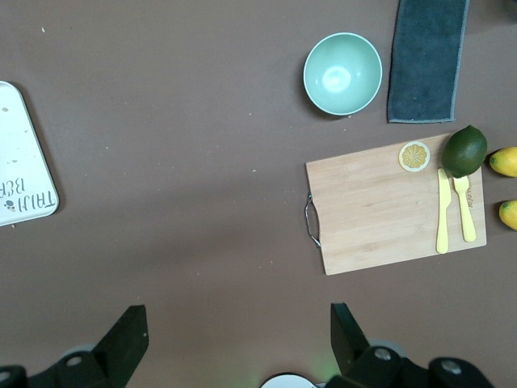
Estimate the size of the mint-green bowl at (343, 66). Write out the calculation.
Physical span ~ 13.7 cm
Edge pixels: (342, 32), (342, 115)
Span in pixels = 115 - 32 = 83 px
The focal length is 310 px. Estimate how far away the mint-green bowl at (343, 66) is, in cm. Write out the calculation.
Distance from the camera = focal length * physical span / span in pixels = 310 * 13.7 / 83 = 51.2 cm
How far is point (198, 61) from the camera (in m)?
0.573
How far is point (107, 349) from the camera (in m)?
0.113
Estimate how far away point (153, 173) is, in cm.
61.4
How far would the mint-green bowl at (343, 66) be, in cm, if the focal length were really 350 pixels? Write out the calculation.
Distance from the camera = focal length * physical span / span in pixels = 350 * 13.7 / 83 = 57.8 cm
